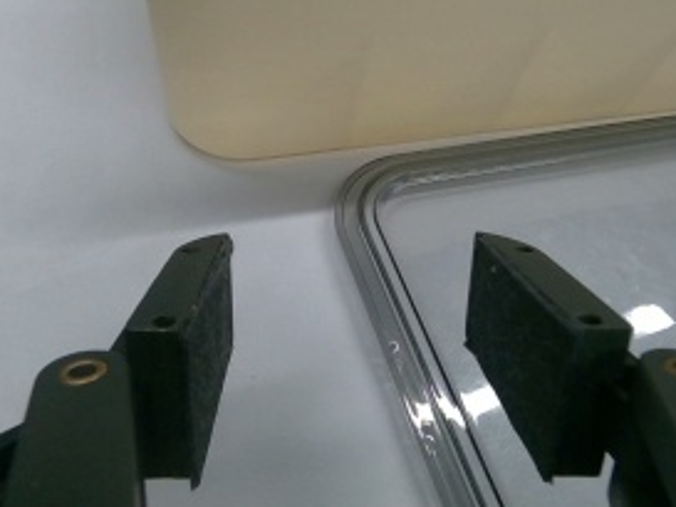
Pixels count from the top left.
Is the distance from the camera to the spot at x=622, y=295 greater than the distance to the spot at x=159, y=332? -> Yep.
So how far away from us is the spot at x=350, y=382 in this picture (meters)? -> Approximately 0.141 m.
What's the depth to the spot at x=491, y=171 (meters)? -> Approximately 0.194 m.
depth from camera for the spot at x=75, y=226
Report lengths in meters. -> Approximately 0.156 m.
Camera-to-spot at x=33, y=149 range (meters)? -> Approximately 0.171 m.
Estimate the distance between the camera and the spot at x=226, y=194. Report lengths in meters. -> Approximately 0.171 m.
